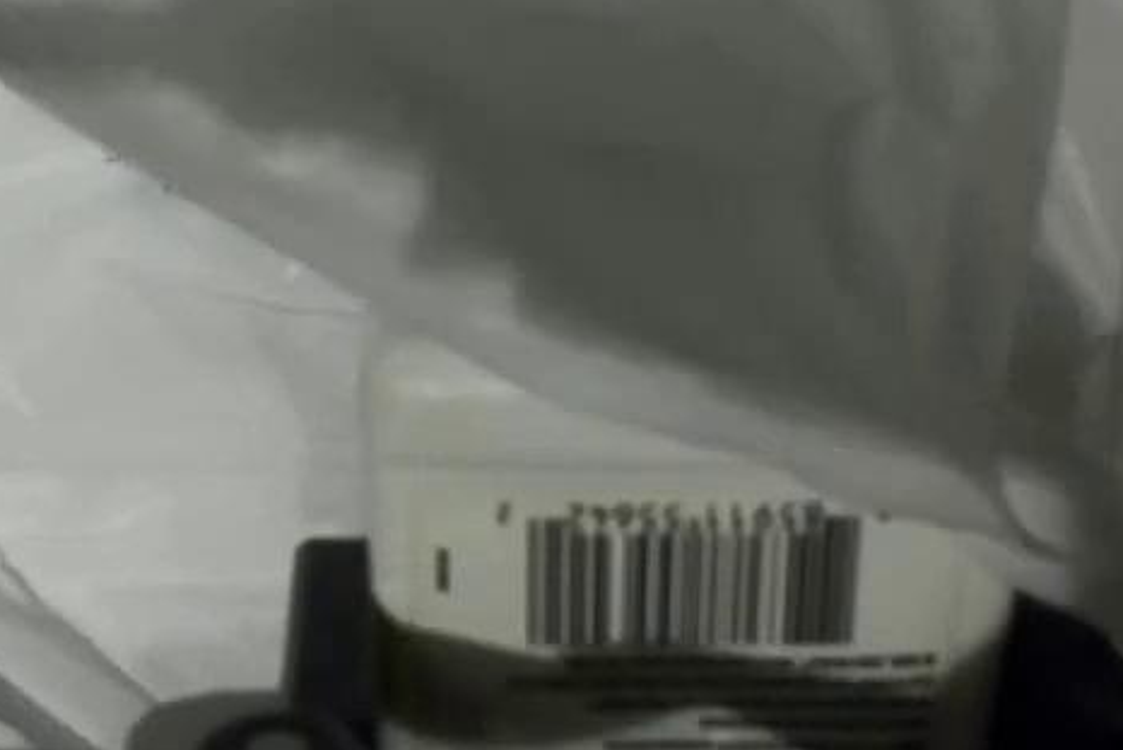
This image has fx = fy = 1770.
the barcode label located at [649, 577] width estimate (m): 0.01
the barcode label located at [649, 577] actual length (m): 0.03
